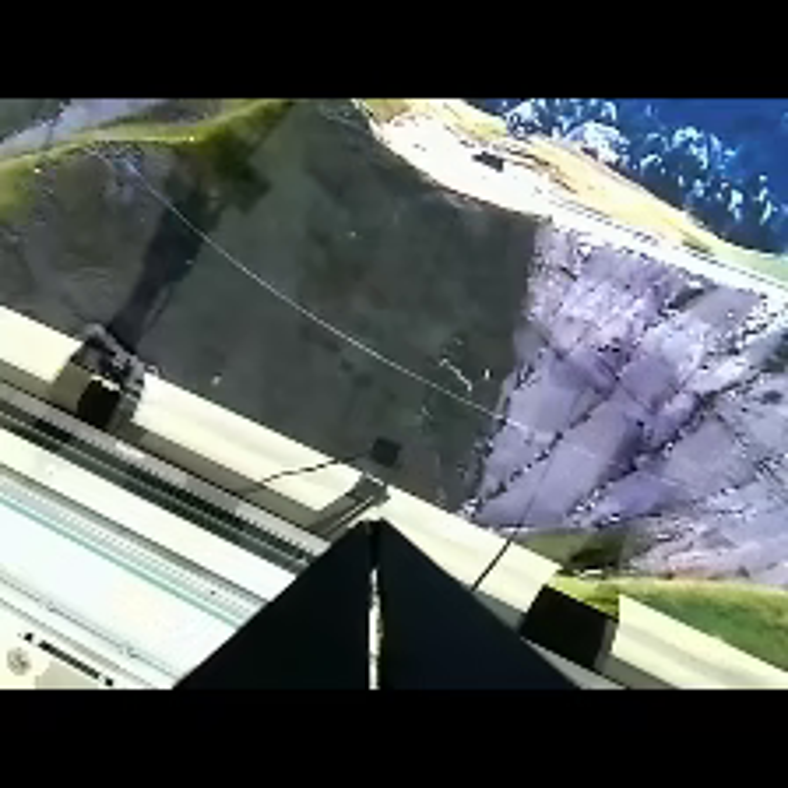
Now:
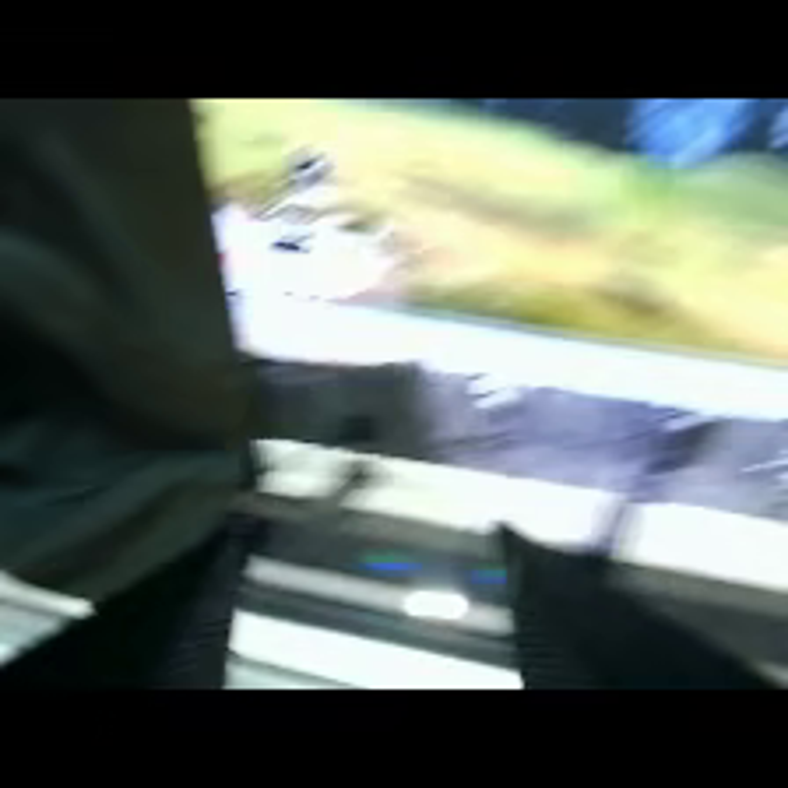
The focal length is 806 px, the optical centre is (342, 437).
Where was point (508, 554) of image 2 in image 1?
on the gripper
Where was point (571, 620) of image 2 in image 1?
on the gripper
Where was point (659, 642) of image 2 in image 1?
on the gripper
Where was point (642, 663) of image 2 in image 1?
on the gripper
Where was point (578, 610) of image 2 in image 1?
on the gripper
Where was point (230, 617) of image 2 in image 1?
on the gripper
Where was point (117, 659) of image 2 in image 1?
on the gripper
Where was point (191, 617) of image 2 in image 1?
on the gripper
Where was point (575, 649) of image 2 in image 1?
on the gripper
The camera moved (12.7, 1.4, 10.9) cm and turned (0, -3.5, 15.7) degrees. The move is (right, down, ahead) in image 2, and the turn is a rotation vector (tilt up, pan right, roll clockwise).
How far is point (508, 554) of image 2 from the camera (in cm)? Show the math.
Match in image 1: it moves with the camera, so can't triangulate
Depth by eye ≈ 15.6 cm
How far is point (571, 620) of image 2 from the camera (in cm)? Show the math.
Match in image 1: it moves with the camera, so can't triangulate
Depth by eye ≈ 12.4 cm
